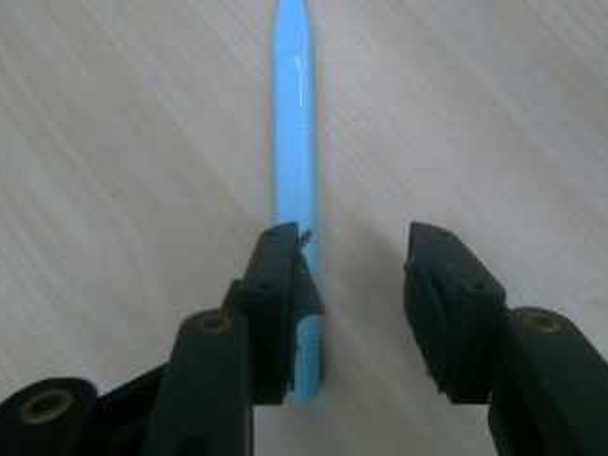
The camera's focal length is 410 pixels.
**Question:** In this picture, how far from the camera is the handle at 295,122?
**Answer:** The handle at 295,122 sits about 124 millimetres away.

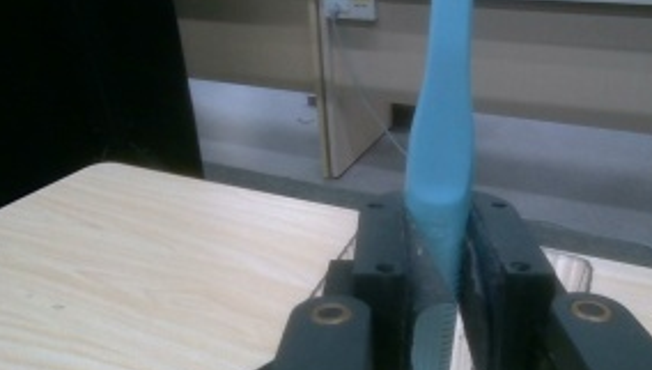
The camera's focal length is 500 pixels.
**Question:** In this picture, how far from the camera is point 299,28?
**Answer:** Point 299,28 sits about 1617 millimetres away.

